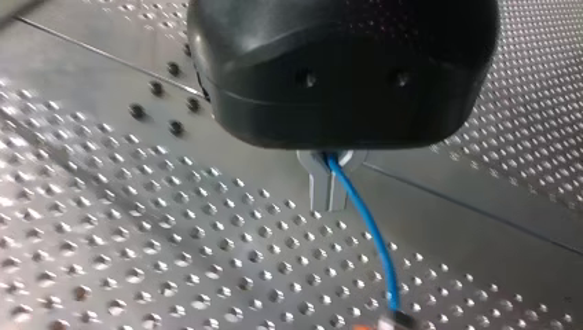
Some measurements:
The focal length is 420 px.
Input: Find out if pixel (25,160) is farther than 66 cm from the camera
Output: no
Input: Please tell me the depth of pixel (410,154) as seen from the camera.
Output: roughly 37.3 cm
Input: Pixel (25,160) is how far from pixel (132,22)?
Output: roughly 17.1 cm
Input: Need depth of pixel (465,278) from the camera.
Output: roughly 30.5 cm
